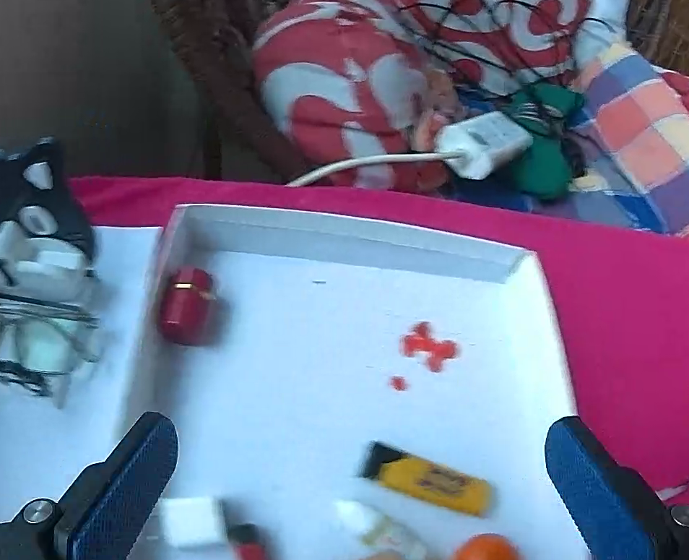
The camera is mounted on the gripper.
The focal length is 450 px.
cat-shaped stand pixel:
<13, 217>
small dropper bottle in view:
yes
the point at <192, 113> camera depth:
101 centimetres
